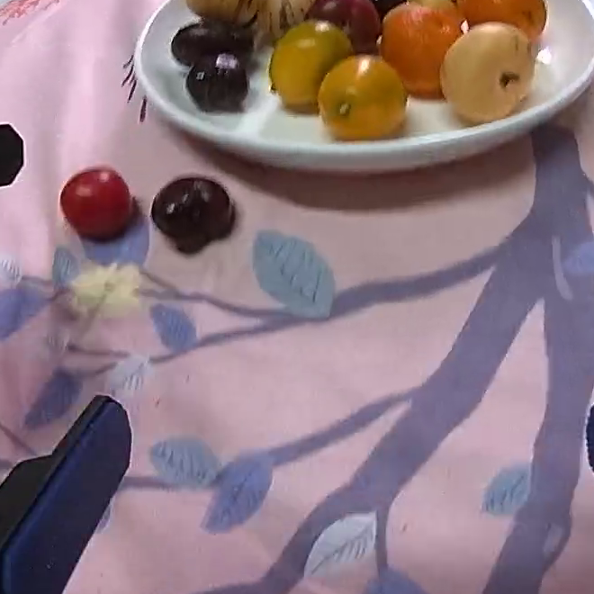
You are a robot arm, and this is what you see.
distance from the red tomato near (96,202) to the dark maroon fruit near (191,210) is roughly 0.046m
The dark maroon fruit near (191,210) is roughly 0.031m across.
